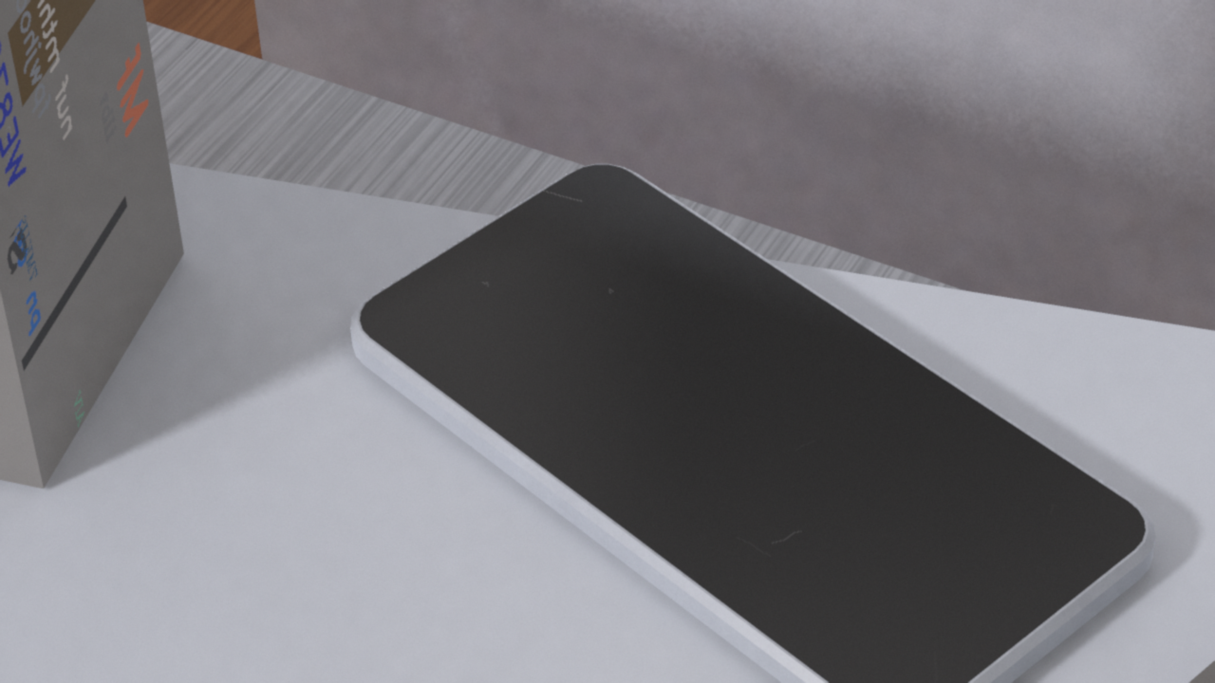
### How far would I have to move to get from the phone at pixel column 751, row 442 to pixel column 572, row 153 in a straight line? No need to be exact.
0.56 m

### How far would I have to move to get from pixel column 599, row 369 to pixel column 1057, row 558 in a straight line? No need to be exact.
0.10 m

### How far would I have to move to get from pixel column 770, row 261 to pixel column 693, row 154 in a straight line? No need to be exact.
0.47 m

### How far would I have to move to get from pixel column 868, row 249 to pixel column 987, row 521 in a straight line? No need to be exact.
0.53 m

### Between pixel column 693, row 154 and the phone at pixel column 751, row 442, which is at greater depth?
pixel column 693, row 154

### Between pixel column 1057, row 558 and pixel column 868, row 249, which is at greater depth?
pixel column 868, row 249

